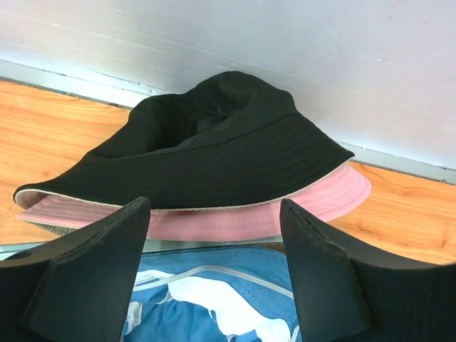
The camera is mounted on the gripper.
### How far to the left or right of where the gripper is pointing is the black fabric @ (229, 142)? Round it.
Right by 1 cm.

### If the gripper moves 4 cm in the direction it points, is it still short of the black fabric @ (229, 142), or not?
a. Yes
b. No
a

